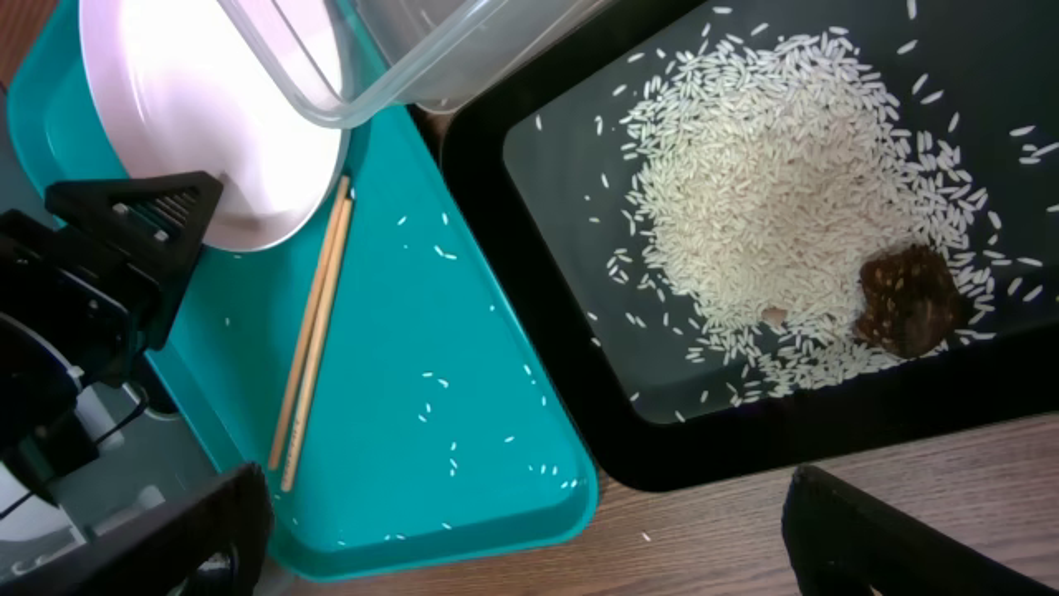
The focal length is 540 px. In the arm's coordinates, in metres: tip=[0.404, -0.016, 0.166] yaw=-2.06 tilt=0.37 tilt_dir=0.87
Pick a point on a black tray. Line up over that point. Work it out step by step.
Black tray: pixel (972, 388)
Where the gripper would land: (660, 254)
Gap right in the image ≈ 0.124 m
Gap up in the image ≈ -0.040 m
Image right, in the arm's axes = (cos(yaw), sin(yaw)) = (cos(-2.06), sin(-2.06)) = (-0.470, -0.883)
Image up, in the arm's axes = (-sin(yaw), cos(yaw)) = (0.883, -0.470)
Move = gap right × image right + gap up × image up = 0.124 × (-0.470, -0.883) + (-0.040) × (0.883, -0.470) = (-0.094, -0.091) m
Goal = tip + move = (0.404, -0.016) + (-0.094, -0.091) = (0.310, -0.107) m
Distance to move = √((-0.094)² + (-0.091)²) = 0.131 m
Lined up before moving (within 0.02 m)? 0.131 ≥ 0.02, so no
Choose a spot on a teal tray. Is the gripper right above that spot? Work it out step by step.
Teal tray: pixel (424, 322)
Where the gripper would land: (660, 254)
Gap right in the image ≈ -0.127 m
Gap up in the image ≈ -0.053 m
Image right, in the arm's axes = (cos(yaw), sin(yaw)) = (cos(-2.06), sin(-2.06)) = (-0.470, -0.883)
Image up, in the arm's axes = (-sin(yaw), cos(yaw)) = (0.883, -0.470)
Move = gap right × image right + gap up × image up = -0.127 × (-0.470, -0.883) + (-0.053) × (0.883, -0.470) = (0.013, 0.137) m
Goal = tip + move = (0.404, -0.016) + (0.013, 0.137) = (0.417, 0.121) m
Distance to move = √(0.013² + 0.137²) = 0.138 m
Lined up (within 0.02 m)? 0.138 ≥ 0.02, so no
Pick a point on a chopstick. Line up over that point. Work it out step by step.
Chopstick: pixel (343, 182)
Where the gripper would land: (660, 254)
Gap right in the image ≈ -0.171 m
Gap up in the image ≈ 0.022 m
Image right, in the arm's axes = (cos(yaw), sin(yaw)) = (cos(-2.06), sin(-2.06)) = (-0.470, -0.883)
Image up, in the arm's axes = (-sin(yaw), cos(yaw)) = (0.883, -0.470)
Move = gap right × image right + gap up × image up = -0.171 × (-0.470, -0.883) + 0.022 × (0.883, -0.470) = (0.100, 0.141) m
Goal = tip + move = (0.404, -0.016) + (0.100, 0.141) = (0.504, 0.125) m
Distance to move = √(0.100² + 0.141²) = 0.173 m
Lined up before moving (within 0.02 m)? 0.173 ≥ 0.02, so no
